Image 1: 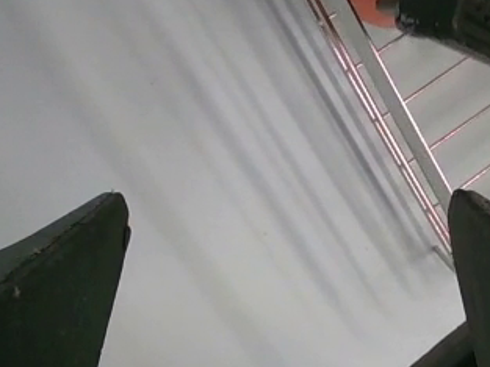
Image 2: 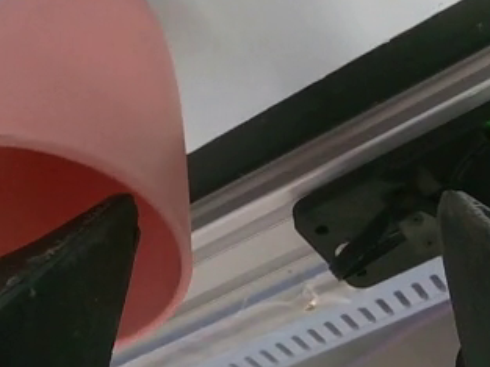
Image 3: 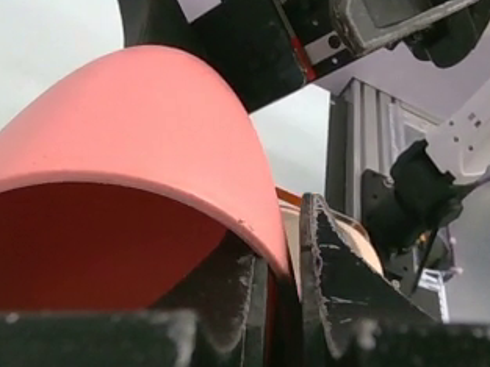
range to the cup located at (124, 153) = 10.3 cm
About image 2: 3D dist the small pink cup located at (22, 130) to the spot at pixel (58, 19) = 5.5 cm
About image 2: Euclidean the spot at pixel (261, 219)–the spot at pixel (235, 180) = 2.2 cm
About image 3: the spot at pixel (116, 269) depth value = 16.9 cm
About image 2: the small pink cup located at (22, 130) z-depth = 11.8 cm
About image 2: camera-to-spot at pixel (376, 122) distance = 25.9 cm
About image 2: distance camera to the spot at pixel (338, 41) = 22.5 cm
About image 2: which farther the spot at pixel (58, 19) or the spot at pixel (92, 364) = the spot at pixel (58, 19)
